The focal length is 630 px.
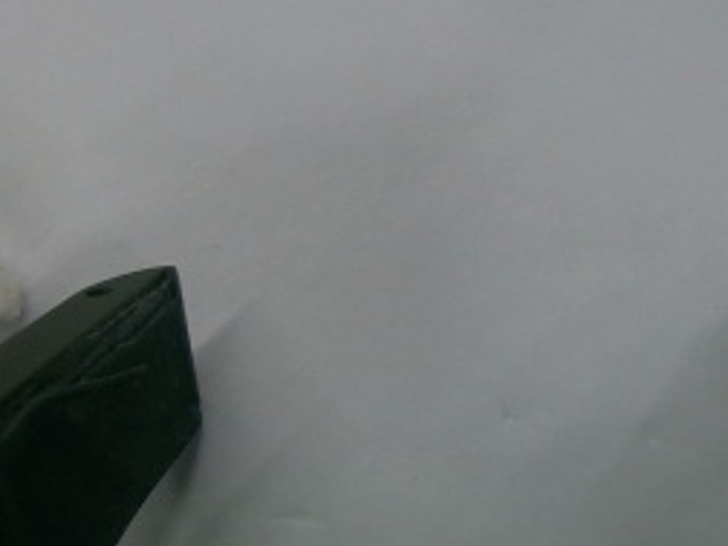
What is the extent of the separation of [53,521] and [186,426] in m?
0.03

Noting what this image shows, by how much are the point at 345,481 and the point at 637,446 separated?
4.4 cm

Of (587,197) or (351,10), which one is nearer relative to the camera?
(587,197)

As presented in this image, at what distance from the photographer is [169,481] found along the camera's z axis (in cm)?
9.7

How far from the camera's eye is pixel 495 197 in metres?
0.11

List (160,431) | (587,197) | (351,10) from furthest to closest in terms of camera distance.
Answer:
(351,10), (587,197), (160,431)

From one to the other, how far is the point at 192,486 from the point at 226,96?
7.2cm

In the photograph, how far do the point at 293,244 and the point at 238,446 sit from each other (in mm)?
34

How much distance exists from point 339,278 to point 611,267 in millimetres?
46

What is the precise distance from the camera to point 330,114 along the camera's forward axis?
122 mm

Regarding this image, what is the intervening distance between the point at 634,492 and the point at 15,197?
0.12m

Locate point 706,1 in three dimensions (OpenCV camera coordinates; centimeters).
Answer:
(7.1, -5.7, 12.3)

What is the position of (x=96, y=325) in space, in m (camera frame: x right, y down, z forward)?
(-0.029, 0.006, 0.074)

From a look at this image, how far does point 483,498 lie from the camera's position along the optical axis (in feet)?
0.29

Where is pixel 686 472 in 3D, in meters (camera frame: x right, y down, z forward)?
(0.048, 0.030, 0.086)

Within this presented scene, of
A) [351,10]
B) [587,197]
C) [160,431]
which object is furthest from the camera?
[351,10]

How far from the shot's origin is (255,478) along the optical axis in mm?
95

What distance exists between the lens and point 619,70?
11.9cm

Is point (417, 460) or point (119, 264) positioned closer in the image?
point (417, 460)

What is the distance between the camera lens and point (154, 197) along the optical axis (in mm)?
118

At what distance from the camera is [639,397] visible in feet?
0.30

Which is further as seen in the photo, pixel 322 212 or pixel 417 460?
pixel 322 212

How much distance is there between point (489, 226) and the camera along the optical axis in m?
0.11
